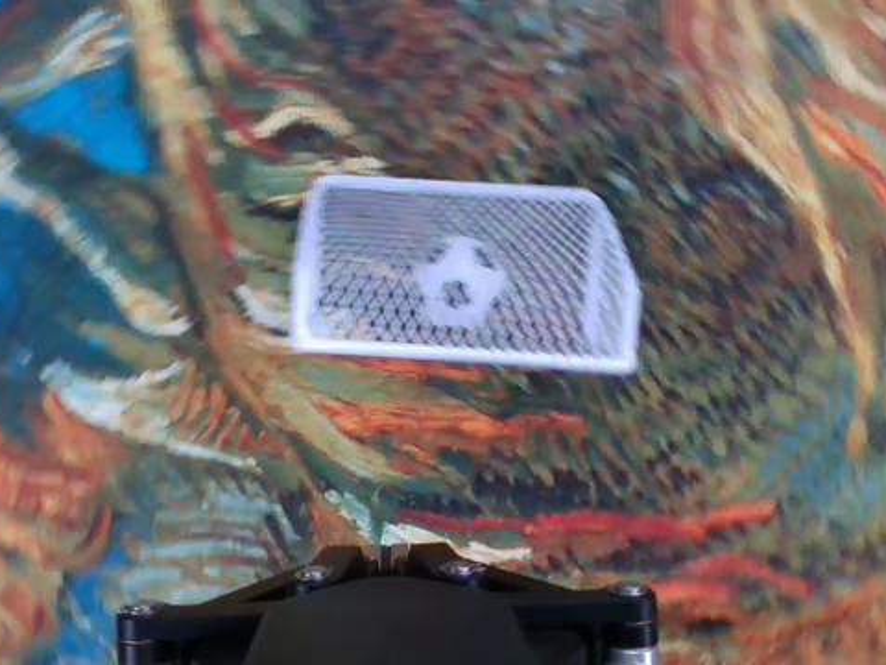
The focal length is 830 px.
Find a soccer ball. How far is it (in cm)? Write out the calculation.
Position in the image: (462, 279)
Opposite edges: (429, 318), (489, 255)
Apparent size = √((489 − 429)² + (318 − 255)²) = 87 px
True size ≈ 3.4 cm
Distance from the camera = focal length × true size ÷ apparent size = 830 × 3.4 ÷ 87 = 32.4 cm
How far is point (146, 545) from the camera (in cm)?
33.9
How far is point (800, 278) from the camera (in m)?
0.329
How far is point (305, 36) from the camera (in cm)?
31.5
